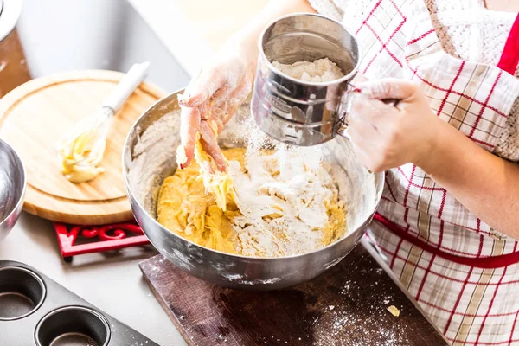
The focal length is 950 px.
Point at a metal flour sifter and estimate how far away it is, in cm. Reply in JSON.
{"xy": [301, 97], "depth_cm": 83.4}
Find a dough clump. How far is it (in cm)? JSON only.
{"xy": [256, 205], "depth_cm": 104.3}
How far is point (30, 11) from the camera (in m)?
1.322
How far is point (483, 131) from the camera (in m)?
0.975
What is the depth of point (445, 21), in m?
0.985
